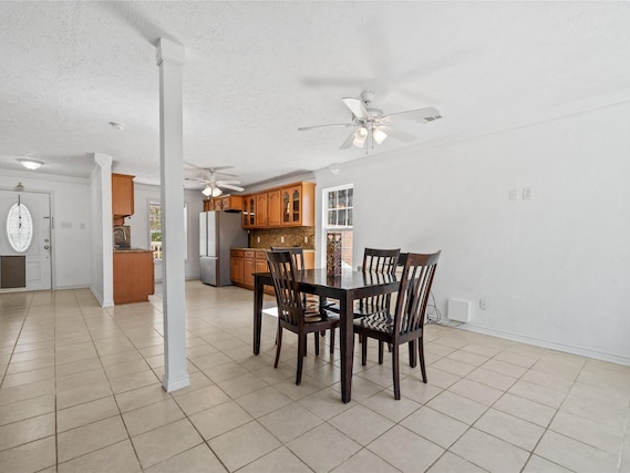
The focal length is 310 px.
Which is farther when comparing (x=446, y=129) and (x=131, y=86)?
(x=446, y=129)

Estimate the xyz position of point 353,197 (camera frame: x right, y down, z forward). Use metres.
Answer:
(0.67, -0.66, 5.30)

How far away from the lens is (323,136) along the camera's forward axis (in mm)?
4033

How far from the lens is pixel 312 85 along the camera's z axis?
2.70 metres

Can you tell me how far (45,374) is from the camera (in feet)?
8.59

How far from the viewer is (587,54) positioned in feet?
7.29

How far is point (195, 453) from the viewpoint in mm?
1651

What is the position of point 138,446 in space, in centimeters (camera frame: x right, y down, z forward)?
(-94, 112, 171)

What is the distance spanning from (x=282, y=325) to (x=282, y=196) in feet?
13.4

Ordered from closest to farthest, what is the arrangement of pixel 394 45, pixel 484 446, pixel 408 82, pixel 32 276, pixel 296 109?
1. pixel 484 446
2. pixel 394 45
3. pixel 408 82
4. pixel 296 109
5. pixel 32 276

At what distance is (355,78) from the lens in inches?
100

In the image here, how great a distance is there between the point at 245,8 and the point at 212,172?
421cm

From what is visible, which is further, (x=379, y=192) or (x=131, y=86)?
(x=379, y=192)

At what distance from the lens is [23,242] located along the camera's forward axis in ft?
20.8

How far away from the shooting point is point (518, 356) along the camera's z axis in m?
2.96

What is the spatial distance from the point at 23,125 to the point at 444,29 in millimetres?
4487

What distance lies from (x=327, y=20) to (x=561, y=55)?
5.78 ft

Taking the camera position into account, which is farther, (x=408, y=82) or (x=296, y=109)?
(x=296, y=109)

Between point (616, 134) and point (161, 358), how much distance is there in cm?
464

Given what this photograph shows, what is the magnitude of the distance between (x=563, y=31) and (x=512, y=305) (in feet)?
8.57

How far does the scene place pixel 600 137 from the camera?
2.85m

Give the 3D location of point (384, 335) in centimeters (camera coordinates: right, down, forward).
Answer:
(51, 71, 225)

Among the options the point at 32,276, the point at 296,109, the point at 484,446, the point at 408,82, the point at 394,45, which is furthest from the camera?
the point at 32,276
